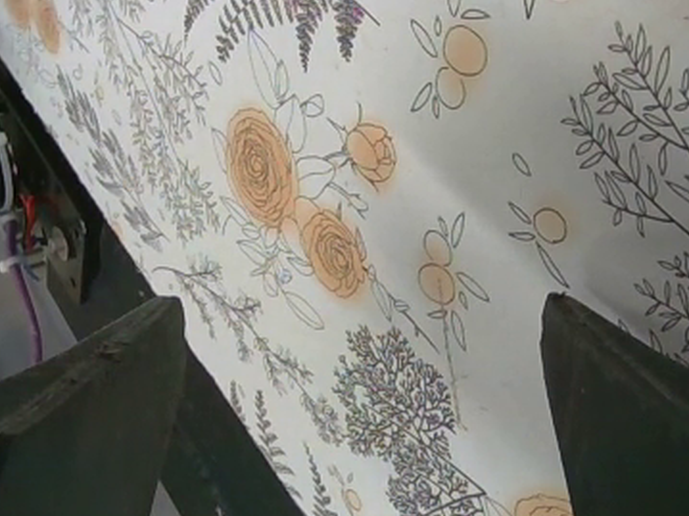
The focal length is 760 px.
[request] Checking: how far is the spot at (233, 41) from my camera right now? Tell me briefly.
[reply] Somewhere near 9.3 inches.
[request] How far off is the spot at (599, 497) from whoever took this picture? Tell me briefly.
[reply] Roughly 4.5 inches from the viewpoint.
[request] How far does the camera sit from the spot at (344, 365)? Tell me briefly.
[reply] Around 9.5 inches.
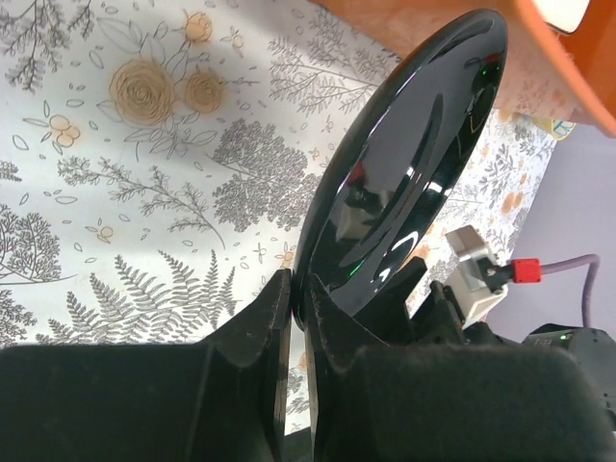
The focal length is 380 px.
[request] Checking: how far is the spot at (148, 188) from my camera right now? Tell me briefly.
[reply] Somewhere near 10.1 inches.
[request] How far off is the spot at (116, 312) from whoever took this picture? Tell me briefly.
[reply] Roughly 10.7 inches from the viewpoint.
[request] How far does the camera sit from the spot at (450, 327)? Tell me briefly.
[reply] Around 11.3 inches.
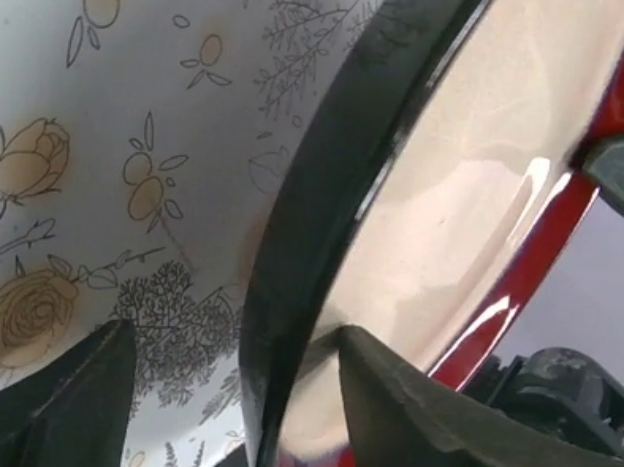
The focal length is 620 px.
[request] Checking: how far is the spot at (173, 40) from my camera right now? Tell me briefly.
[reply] Somewhere near 5.8 inches.
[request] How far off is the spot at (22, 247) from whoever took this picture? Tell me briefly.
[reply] Roughly 5.1 inches from the viewpoint.
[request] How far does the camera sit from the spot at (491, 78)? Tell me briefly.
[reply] Around 6.3 inches.
